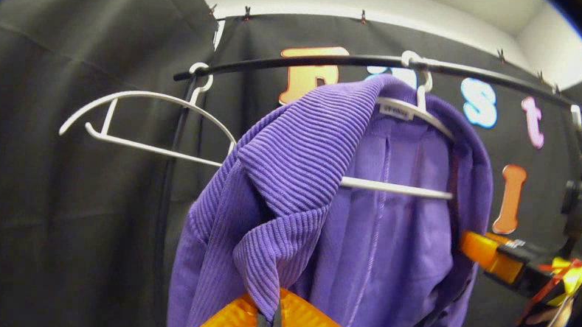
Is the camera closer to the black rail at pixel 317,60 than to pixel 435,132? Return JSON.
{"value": false}
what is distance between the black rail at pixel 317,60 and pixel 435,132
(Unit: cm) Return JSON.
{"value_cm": 18.4}
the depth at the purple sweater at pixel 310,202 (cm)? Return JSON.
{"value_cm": 11.6}
